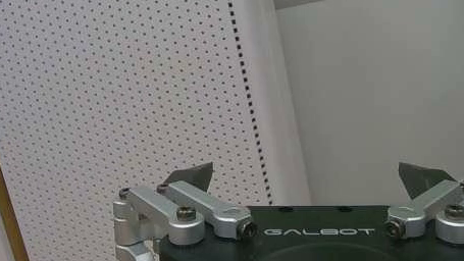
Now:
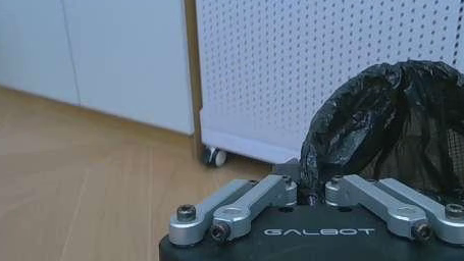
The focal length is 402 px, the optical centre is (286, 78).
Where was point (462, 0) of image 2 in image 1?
[263, 158]
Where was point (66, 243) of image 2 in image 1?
out of view
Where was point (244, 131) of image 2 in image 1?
out of view
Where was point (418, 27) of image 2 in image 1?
[235, 187]
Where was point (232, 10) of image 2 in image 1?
[56, 204]
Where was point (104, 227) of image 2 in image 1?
out of view
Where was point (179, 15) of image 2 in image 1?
out of view
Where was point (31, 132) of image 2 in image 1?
out of view
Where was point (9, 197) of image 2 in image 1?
out of view
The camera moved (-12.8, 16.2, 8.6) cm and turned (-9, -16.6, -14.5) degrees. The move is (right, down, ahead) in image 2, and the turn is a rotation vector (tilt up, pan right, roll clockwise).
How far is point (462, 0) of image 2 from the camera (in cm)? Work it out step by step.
In image 1: (263, 158)
Lens distortion: small
Corrected for the turn = (263, 158) rotated by (9, 16.6, 14.5) degrees = (368, 102)
Disparity in y = 102 − 0 = 102 px
Pixels from centre = 102 − 78 = 24 px
Depth = (focal length × move down − pixels from centre × move ahead) / disparity = (402 × 16.2 − 24 × 8.6) / 102 = (6512.4 − 206.4) / 102 = 6306 / 102 = 61.8 cm
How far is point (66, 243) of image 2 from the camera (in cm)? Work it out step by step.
In image 1: out of view, so can't triangulate
Depth ≈ 68.4 cm
